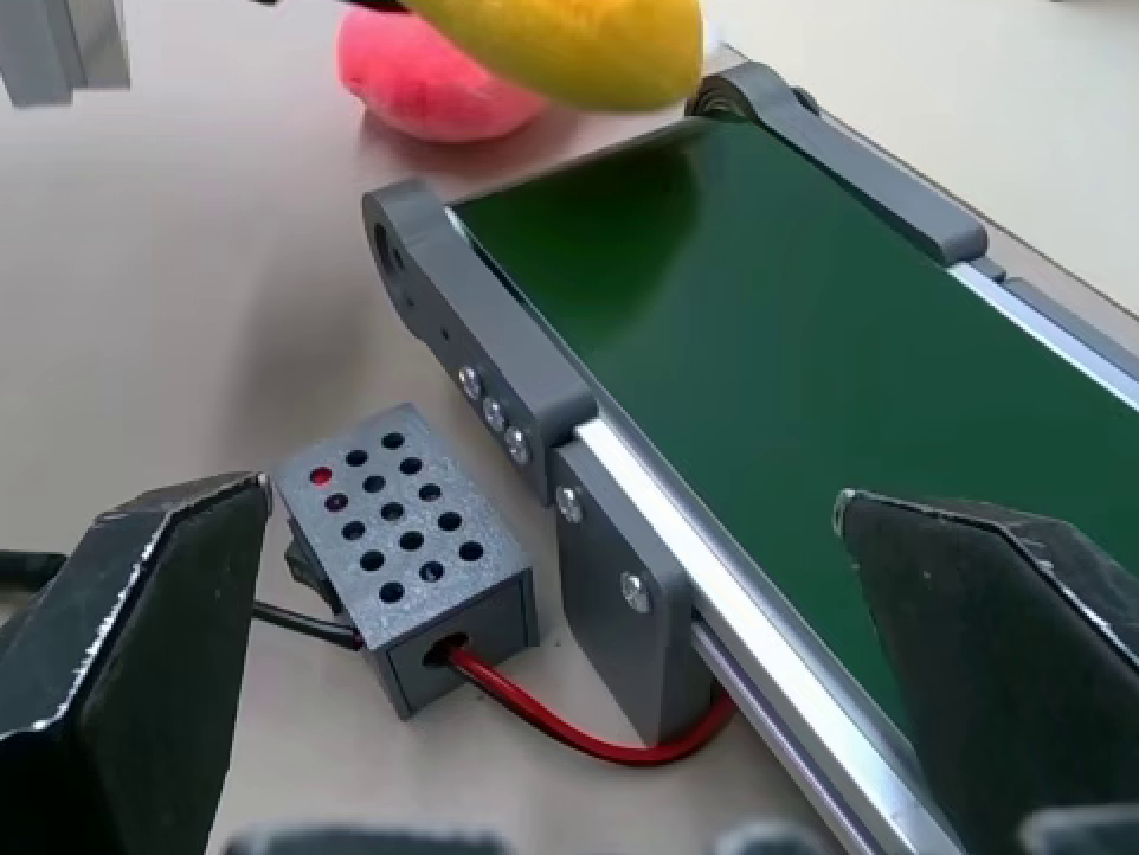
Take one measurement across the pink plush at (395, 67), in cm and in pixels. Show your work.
True size ≈ 7.1 cm
Edge pixels: (338, 30), (501, 136)
Size in pixels = √((501 − 338)² + (136 − 30)²) = 194 px
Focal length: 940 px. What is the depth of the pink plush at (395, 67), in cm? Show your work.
Distance = focal length × true size ÷ size in pixels = 940 × 7.1 ÷ 194 = 34.4 cm
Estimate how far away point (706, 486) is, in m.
0.17
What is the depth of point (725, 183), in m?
0.24
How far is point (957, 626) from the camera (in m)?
0.08
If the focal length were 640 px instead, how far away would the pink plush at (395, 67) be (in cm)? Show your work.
Distance = focal length × true size ÷ size in pixels = 640 × 7.1 ÷ 194 = 23.4 cm
